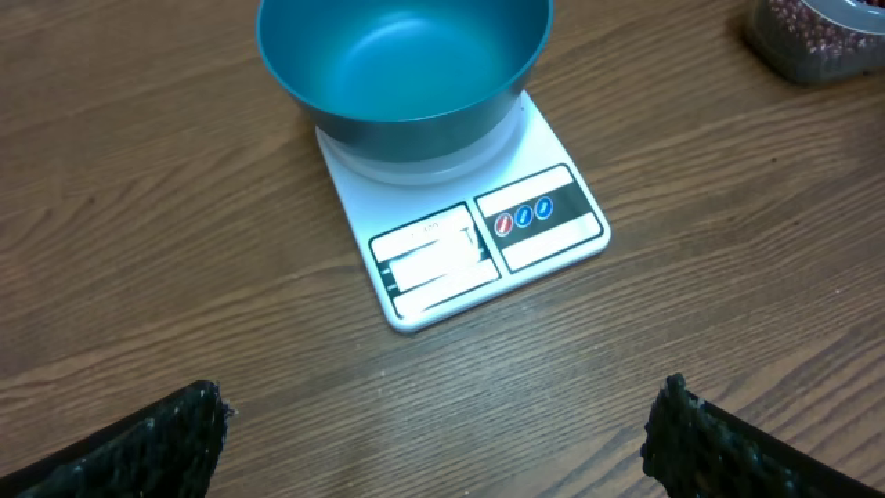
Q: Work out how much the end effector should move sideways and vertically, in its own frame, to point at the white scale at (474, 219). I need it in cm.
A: right 2.0cm, then down 3.7cm
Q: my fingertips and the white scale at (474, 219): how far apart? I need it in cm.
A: 20.0cm
